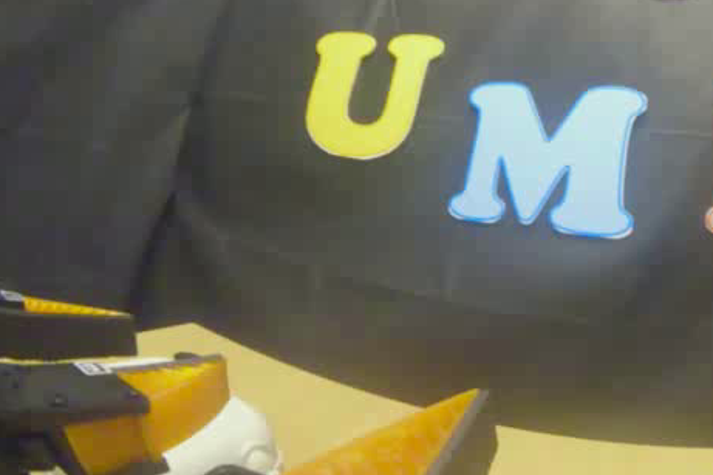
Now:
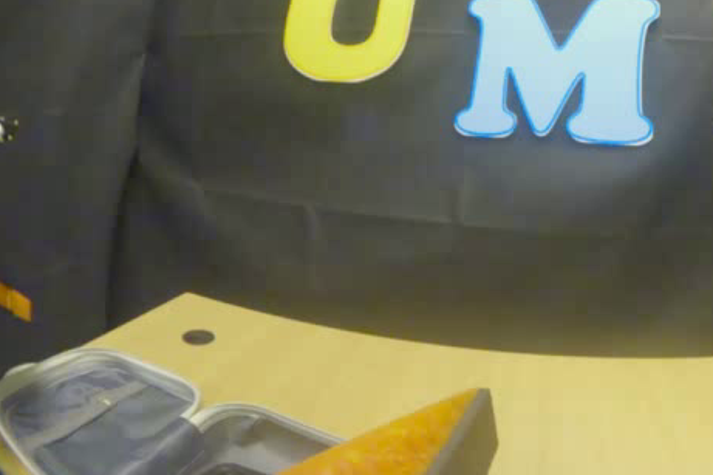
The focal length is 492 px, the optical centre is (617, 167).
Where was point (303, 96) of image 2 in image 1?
[320, 167]
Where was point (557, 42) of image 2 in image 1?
[547, 134]
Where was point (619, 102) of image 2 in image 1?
[601, 196]
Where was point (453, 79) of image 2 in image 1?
[451, 164]
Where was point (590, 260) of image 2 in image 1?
[565, 346]
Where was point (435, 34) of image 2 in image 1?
[438, 120]
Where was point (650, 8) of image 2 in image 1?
[637, 102]
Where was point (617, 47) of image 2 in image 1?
[603, 140]
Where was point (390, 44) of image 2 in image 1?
[398, 126]
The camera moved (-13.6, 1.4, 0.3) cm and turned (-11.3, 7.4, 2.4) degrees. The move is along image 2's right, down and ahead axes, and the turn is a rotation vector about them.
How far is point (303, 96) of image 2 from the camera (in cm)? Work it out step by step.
In image 1: (320, 167)
Lens distortion: too large to triangulate
Depth by eye ≈ 77.7 cm
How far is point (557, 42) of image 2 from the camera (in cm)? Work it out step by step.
In image 1: (547, 134)
Lens distortion: too large to triangulate
Depth by eye ≈ 81.1 cm
